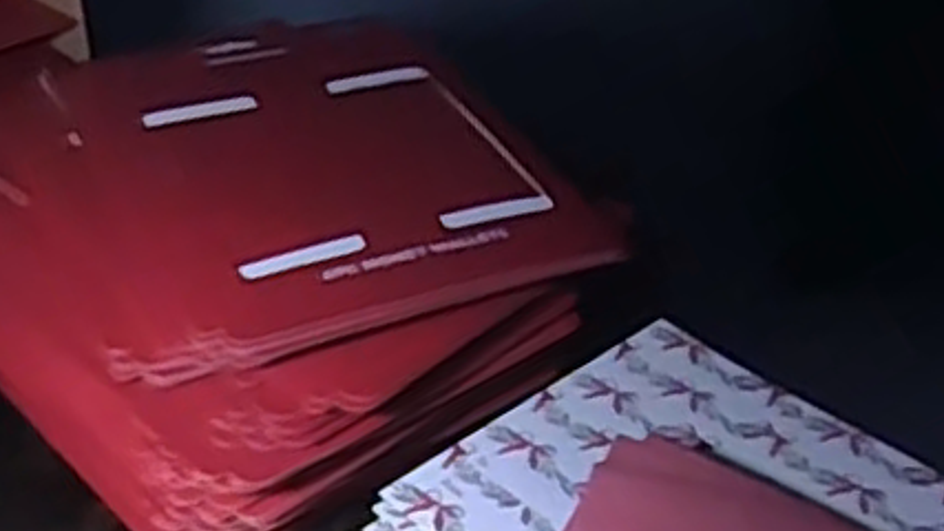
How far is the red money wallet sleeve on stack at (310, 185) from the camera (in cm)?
66.0
